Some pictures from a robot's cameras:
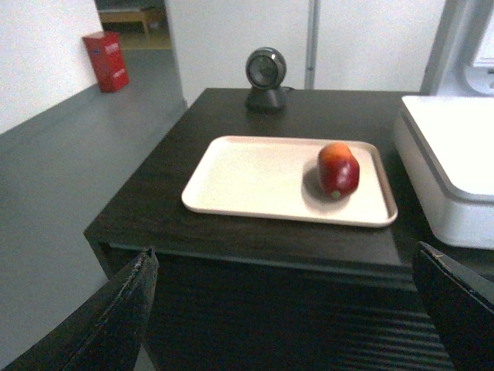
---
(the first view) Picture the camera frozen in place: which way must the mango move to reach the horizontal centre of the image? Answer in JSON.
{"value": "left"}
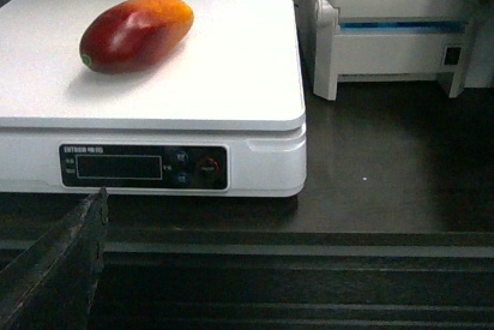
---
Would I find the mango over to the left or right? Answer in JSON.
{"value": "left"}
